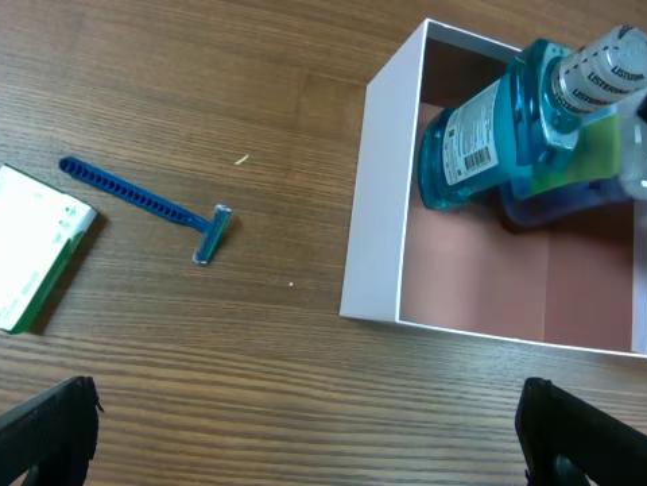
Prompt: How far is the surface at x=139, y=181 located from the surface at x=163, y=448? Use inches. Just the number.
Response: 7.1

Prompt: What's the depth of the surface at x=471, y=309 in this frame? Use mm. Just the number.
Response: 360

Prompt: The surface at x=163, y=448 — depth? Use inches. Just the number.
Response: 11.1

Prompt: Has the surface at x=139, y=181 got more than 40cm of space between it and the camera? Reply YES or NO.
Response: NO

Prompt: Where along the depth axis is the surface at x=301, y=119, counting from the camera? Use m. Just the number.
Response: 0.340

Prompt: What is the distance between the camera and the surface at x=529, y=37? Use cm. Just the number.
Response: 42.0

